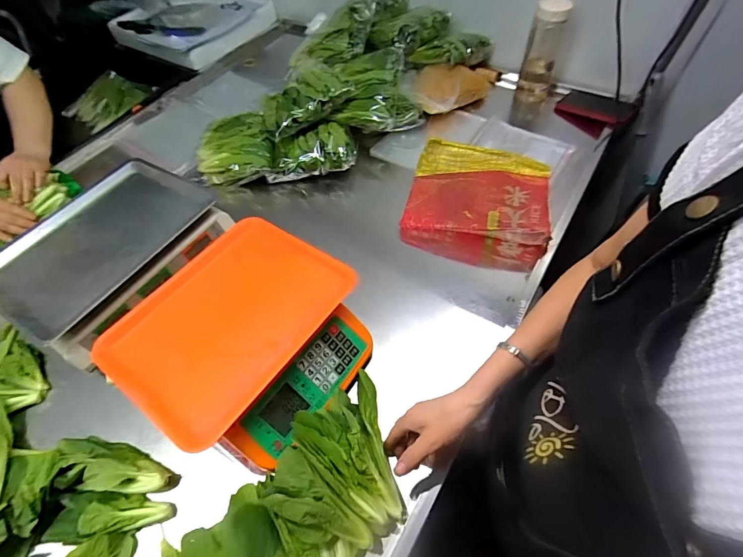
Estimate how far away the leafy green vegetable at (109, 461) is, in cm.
51.2
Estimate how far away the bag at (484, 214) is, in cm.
77.1
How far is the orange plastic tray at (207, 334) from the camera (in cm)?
52.4
